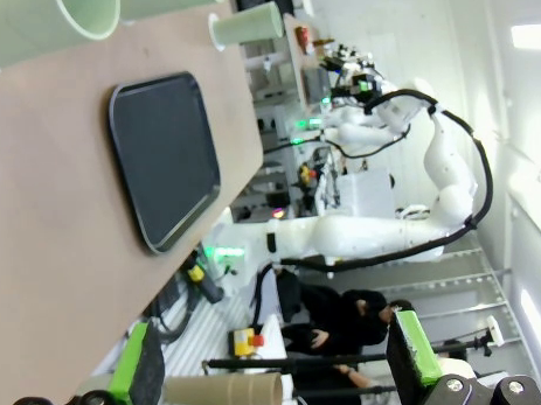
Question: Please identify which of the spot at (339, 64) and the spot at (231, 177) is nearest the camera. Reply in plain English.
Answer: That would be the spot at (231, 177).

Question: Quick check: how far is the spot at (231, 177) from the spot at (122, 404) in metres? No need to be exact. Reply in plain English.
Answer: 0.9 meters

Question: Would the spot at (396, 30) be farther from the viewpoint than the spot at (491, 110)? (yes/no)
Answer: yes

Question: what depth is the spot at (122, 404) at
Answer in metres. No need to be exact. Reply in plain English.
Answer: 0.1 meters, roughly.

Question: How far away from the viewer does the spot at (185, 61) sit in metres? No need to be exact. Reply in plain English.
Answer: Roughly 0.8 meters.

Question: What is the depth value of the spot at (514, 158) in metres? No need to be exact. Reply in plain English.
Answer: It's roughly 3.7 meters from the lens.

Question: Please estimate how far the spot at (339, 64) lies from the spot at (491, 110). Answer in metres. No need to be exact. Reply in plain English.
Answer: Around 2.6 meters, point to point.

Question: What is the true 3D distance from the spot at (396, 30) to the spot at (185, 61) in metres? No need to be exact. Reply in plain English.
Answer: I get 4.8 meters.

